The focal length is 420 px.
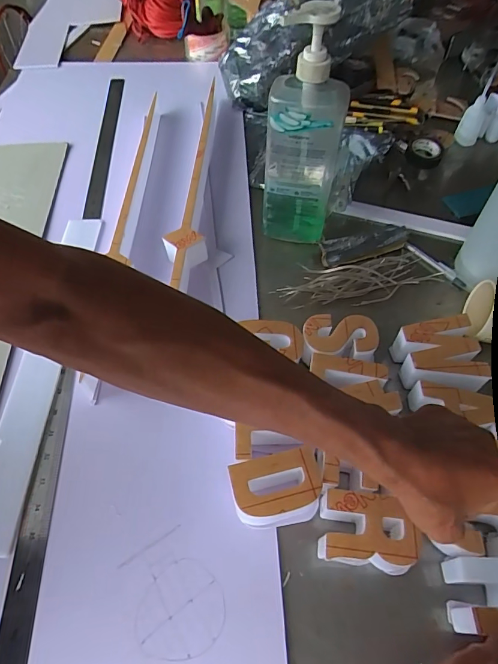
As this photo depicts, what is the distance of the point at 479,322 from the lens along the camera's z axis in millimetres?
500

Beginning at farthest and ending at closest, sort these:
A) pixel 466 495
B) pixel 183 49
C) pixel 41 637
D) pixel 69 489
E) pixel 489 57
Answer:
pixel 183 49, pixel 489 57, pixel 69 489, pixel 41 637, pixel 466 495

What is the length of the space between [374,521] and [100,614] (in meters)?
0.253

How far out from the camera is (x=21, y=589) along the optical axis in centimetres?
37.0

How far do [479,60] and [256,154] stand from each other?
524 mm

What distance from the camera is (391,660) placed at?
344 mm

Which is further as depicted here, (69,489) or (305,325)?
(305,325)

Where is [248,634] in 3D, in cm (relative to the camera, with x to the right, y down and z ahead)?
(-0.1, 25.7, 35.4)

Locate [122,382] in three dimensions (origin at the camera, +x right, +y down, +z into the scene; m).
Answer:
(-0.082, 0.032, 0.269)

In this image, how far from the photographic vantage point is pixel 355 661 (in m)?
0.344

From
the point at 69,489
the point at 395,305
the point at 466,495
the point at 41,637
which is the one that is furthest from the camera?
the point at 395,305

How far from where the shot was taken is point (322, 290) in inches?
21.98

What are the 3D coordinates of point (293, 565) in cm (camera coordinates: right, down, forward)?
(4.1, 21.7, 38.9)

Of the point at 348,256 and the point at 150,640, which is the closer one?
the point at 150,640

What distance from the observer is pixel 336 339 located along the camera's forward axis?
1.569 feet

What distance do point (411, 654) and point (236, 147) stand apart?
81.4cm

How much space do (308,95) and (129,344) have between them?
36.6 centimetres

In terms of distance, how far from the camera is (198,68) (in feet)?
3.069

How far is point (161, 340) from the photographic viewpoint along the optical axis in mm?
245

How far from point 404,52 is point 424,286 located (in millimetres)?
707

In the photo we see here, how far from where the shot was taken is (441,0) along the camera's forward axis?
3.834 feet

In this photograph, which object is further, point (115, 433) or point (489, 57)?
point (489, 57)

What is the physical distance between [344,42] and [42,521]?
2.913ft
